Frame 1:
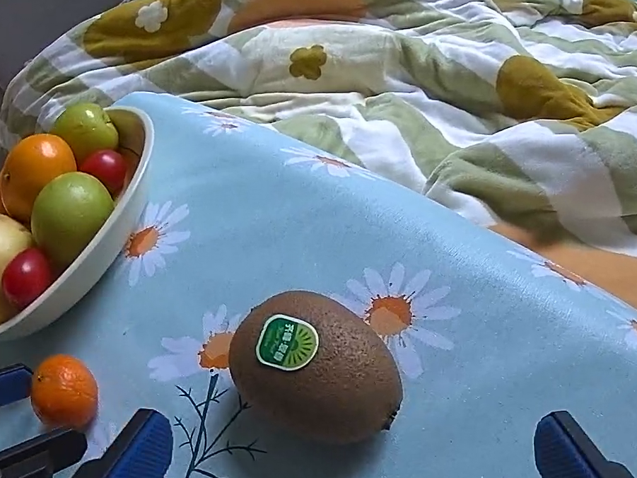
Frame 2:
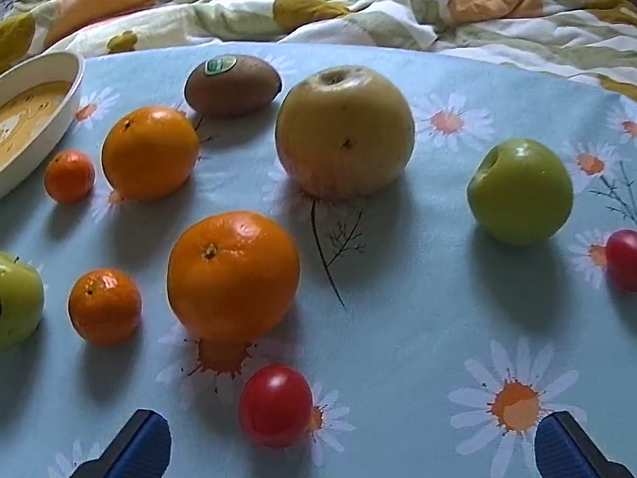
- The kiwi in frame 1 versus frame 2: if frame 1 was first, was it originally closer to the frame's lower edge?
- yes
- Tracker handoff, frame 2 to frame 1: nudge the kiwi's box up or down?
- down
